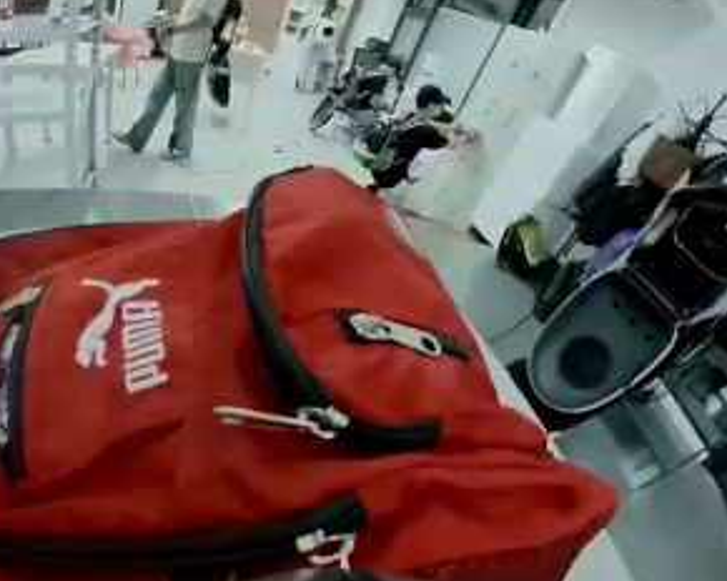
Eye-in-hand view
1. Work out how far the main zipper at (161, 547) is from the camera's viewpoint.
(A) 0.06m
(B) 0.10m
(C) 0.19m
B
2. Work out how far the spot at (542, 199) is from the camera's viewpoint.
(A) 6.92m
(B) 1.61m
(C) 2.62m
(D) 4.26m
C
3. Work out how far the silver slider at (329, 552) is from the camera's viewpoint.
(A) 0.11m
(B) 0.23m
A
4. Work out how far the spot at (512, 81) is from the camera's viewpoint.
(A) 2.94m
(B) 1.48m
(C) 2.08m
A
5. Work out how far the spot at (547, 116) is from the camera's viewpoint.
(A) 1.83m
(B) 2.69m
B
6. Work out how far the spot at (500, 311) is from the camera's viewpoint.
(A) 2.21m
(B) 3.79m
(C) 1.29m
A
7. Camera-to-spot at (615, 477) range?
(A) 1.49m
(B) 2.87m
A
